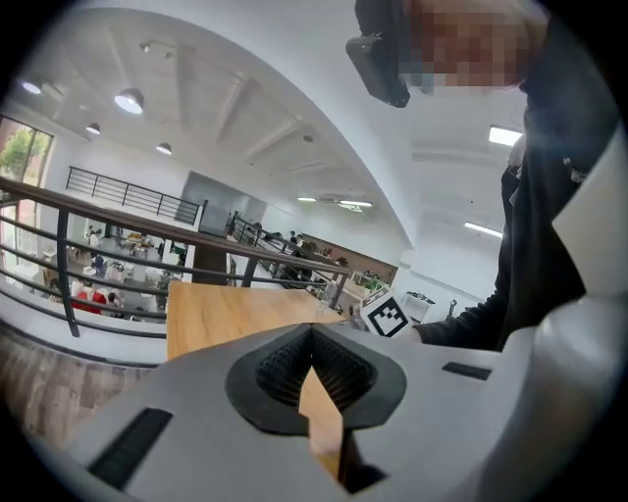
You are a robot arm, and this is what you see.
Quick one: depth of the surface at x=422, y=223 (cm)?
375.7 centimeters, roughly.

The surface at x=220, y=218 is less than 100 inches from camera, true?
No.

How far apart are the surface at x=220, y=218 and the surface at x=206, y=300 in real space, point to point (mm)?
Roughly 5679 millimeters.

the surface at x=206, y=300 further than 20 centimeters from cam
Yes.

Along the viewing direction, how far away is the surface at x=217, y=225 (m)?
Roughly 5.108 meters.

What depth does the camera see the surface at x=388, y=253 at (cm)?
The camera is 436.4 centimeters from the surface at x=388, y=253.

